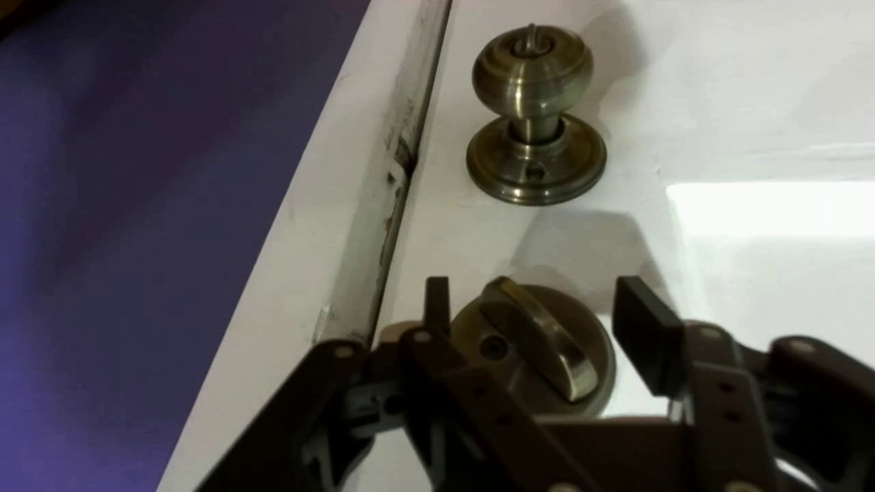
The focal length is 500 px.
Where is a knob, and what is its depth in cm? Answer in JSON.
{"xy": [536, 152], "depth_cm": 23.3}
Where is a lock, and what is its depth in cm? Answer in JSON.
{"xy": [527, 332], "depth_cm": 16.6}
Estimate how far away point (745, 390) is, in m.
0.094
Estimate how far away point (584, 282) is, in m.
0.205
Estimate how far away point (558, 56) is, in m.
0.205
